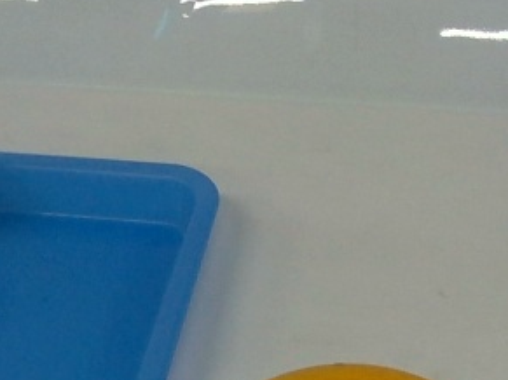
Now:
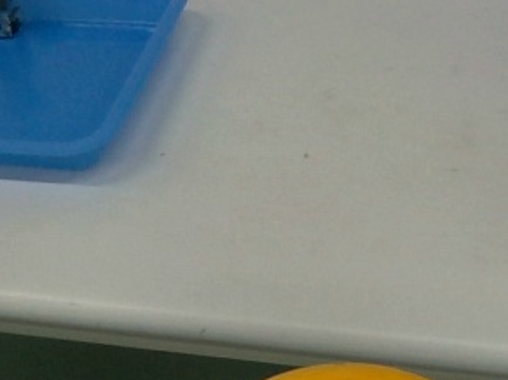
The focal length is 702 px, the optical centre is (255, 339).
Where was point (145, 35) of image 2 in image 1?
[156, 246]
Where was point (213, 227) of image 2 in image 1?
out of view
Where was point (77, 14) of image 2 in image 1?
[58, 207]
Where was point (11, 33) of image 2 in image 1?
out of view
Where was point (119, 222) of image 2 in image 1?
out of view
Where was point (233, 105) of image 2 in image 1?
out of view
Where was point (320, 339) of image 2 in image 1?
out of view
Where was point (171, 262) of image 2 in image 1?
out of view
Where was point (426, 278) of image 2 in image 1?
out of view
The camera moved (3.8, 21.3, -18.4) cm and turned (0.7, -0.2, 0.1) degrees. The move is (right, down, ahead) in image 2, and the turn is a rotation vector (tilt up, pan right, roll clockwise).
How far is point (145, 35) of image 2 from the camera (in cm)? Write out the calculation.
Same point in image 1: (156, 246)
Lens distortion: small
With the camera's turn undone = (156, 246) rotated by (-0.7, 0.2, -0.1) degrees = (158, 255)
Shift in y = 255 - 35 = 220 px
Pixels from centre = 255 - 339 = -84 px
Depth = (focal length · move down - pixels from centre · move ahead) / shift = (702 · 21.3 - (-84) · (-18.4)) / 220 = (14952.6 - 1545.6) / 220 = 13407 / 220 = 60.9 cm
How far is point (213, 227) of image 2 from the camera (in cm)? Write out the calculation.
Same point in image 1: out of view, so can't triangulate
Depth ≈ 44.0 cm
